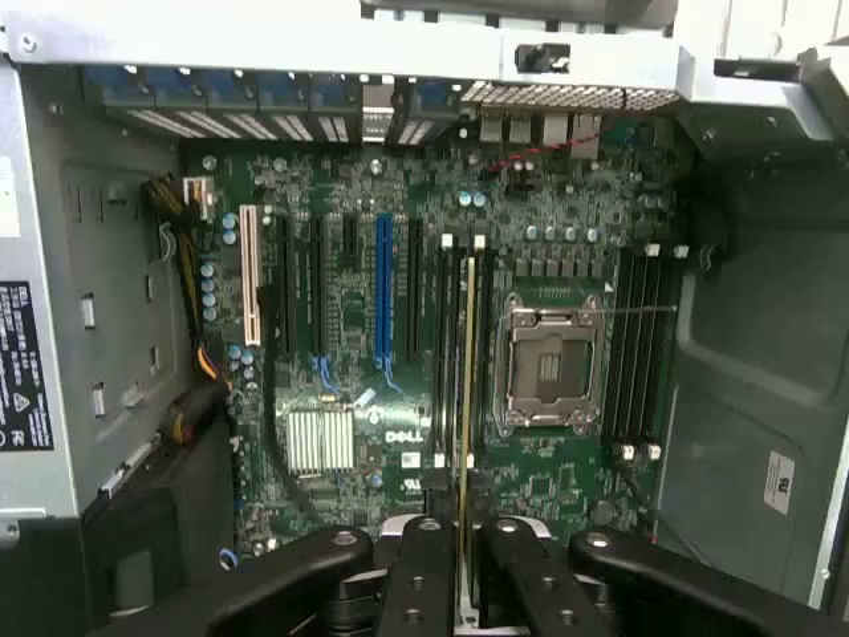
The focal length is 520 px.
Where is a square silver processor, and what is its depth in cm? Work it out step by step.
Location: (555, 344)
Edges: (553, 424), (555, 308)
Apparent span = sqrt((555 - 553)^2 + (424 - 308)^2) = 116 px
Real span: about 8.3 cm
Depth = focal length * real span / apparent span = 520 * 8.3 / 116 = 37.2 cm
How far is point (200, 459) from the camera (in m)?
0.288
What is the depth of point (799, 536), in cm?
26.8
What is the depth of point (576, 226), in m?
0.357
